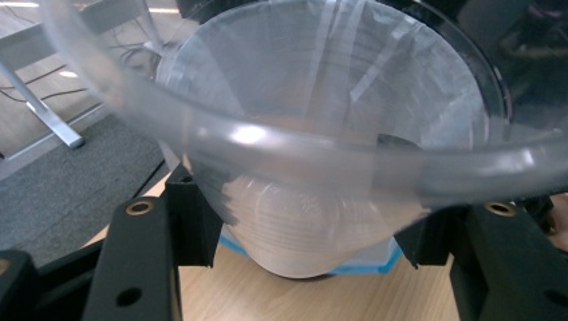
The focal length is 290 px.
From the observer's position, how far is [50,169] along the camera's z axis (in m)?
1.33

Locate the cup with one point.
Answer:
[302,221]

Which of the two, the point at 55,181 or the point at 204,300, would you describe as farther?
the point at 55,181

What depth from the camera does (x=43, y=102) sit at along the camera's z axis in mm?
1635

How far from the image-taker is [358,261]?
0.838 ft

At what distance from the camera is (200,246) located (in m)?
0.09

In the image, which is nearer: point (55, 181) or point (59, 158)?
point (55, 181)

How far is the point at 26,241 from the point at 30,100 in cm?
77.6

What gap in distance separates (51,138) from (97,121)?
8.66 inches

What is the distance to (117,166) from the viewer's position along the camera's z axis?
52.37 inches

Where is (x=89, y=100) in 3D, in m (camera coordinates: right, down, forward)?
(-1.100, -0.336, 1.635)

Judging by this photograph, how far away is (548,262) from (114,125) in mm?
1735

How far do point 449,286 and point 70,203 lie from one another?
138.5 cm

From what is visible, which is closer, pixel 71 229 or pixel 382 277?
pixel 382 277

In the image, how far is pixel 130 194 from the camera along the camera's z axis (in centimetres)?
123.3

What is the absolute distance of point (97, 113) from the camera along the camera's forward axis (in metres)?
1.57

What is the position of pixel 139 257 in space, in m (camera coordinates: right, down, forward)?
(-0.029, 0.020, 0.058)

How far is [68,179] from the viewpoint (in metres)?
1.29
